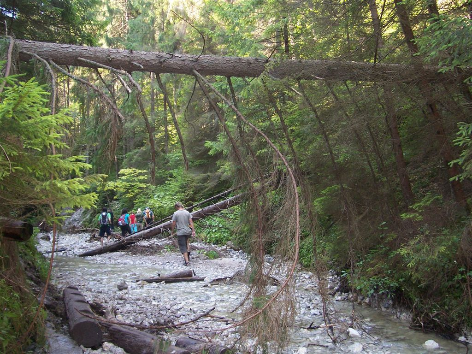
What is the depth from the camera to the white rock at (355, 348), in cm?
473.8
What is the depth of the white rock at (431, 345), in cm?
472.7
